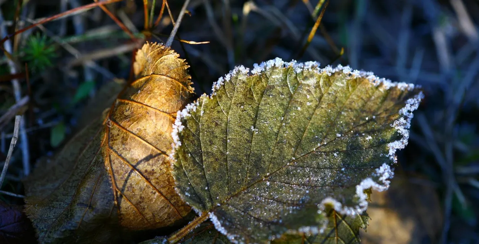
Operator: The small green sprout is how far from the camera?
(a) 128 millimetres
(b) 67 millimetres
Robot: a
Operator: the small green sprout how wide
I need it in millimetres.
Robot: 12 millimetres
